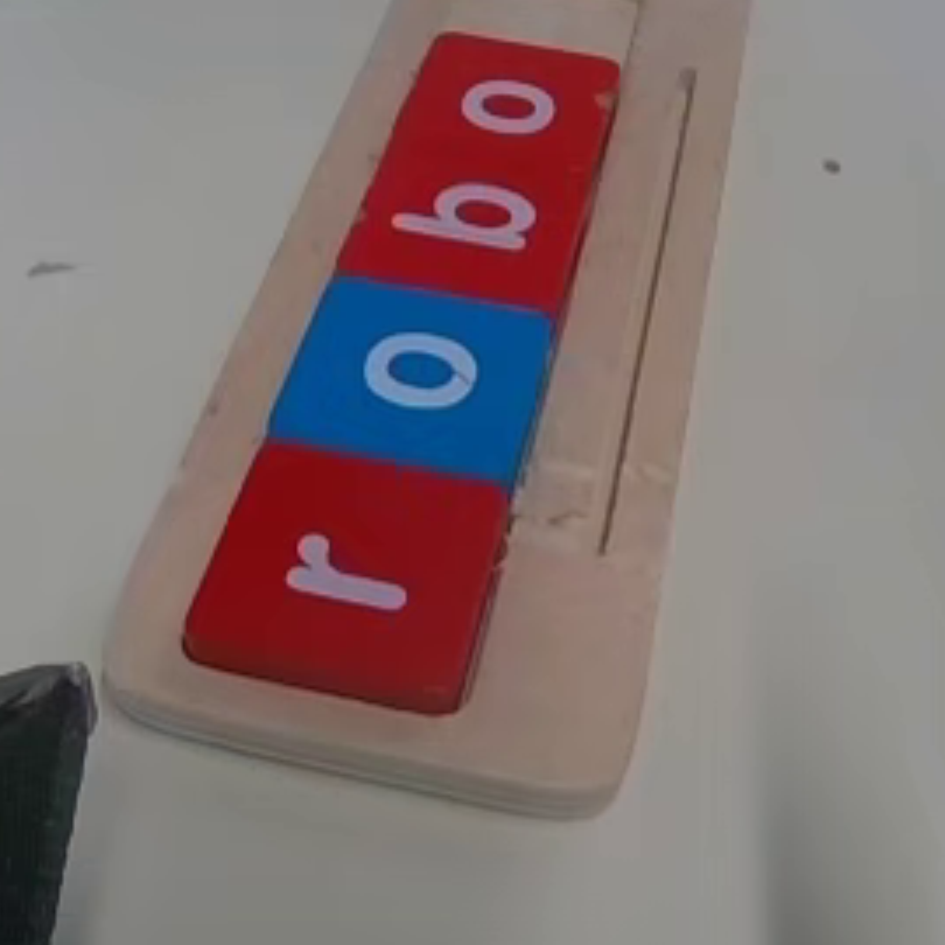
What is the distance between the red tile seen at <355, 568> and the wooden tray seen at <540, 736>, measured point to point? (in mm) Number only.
30
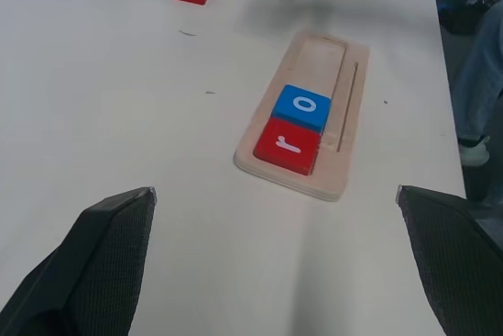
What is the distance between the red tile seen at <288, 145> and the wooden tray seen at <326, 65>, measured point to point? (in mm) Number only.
107
